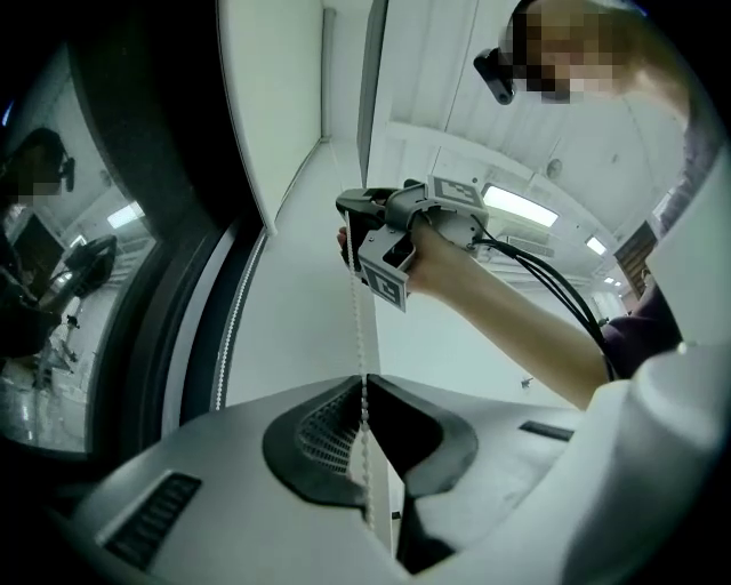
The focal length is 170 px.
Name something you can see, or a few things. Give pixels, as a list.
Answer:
- bead chain [364,402]

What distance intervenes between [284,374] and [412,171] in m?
1.70

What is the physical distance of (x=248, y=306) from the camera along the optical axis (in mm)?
263

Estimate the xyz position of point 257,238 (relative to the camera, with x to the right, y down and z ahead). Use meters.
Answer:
(-0.222, -0.108, 0.314)

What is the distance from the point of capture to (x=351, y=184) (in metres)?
0.51

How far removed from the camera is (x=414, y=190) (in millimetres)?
153

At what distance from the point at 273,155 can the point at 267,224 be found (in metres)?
0.16

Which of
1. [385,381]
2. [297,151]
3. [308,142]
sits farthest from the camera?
[308,142]

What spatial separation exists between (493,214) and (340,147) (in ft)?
6.18

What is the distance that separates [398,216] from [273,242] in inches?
11.99

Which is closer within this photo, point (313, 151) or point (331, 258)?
point (331, 258)

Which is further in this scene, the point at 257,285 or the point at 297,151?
the point at 297,151

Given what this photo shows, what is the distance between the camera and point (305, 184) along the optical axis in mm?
495

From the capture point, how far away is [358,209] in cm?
17.4

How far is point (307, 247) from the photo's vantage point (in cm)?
34.6

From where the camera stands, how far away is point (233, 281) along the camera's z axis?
0.25 metres

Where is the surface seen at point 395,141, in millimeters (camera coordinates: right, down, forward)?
(240, -1183, 1097)

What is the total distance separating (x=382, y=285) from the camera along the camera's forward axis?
0.516 feet
